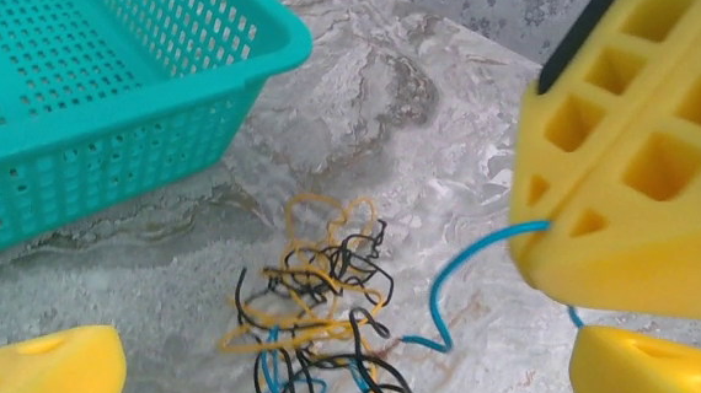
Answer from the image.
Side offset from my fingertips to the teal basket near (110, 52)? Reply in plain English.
To be in line with the teal basket, the fingertips should slide 0.184 m to the left.
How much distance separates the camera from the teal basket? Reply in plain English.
The teal basket lies at roughly 0.374 m from the camera.
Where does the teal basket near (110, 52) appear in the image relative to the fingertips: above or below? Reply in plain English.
The teal basket near (110, 52) appears above the fingertips in the image.
